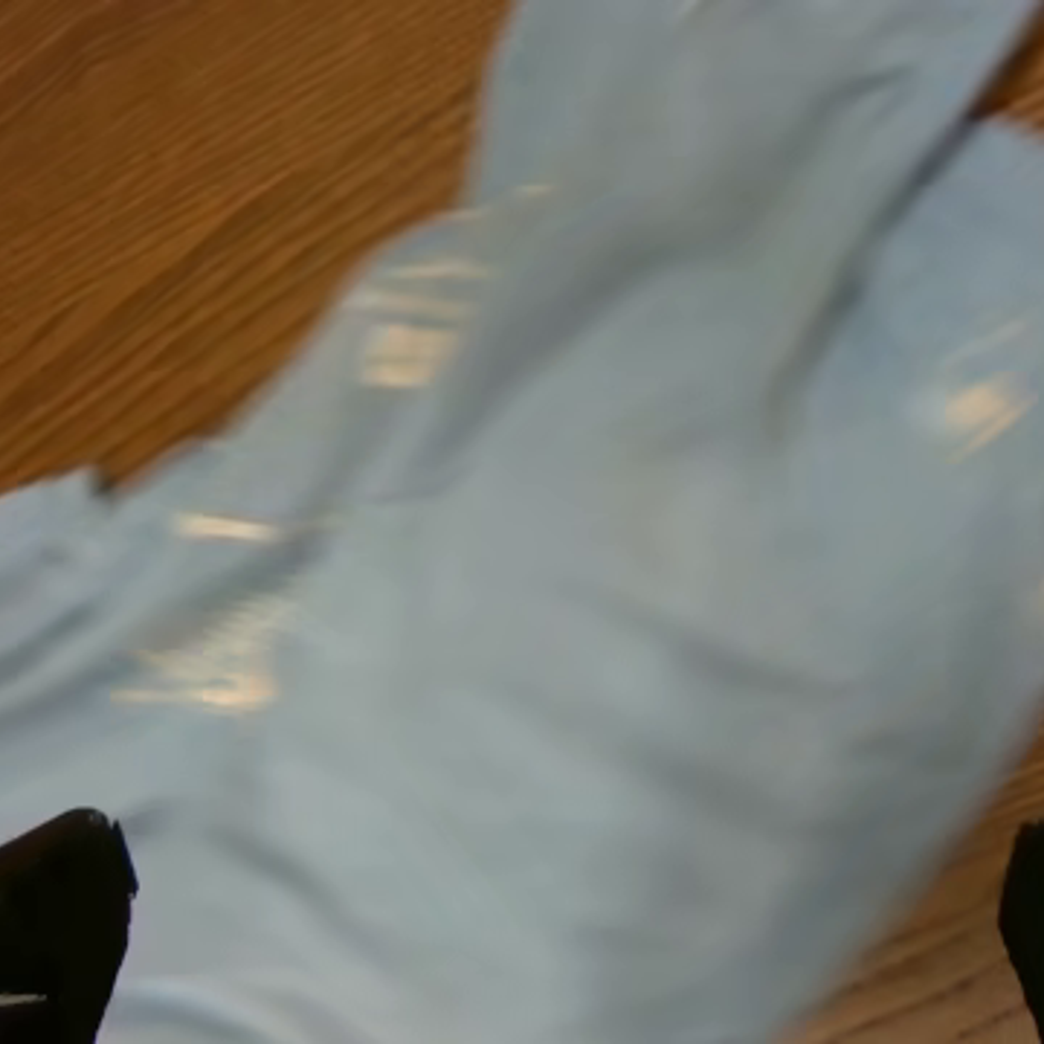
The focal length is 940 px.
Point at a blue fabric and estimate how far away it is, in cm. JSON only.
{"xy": [537, 671], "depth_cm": 28.7}
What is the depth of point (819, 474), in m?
0.271
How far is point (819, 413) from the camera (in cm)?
27.3
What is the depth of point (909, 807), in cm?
25.8
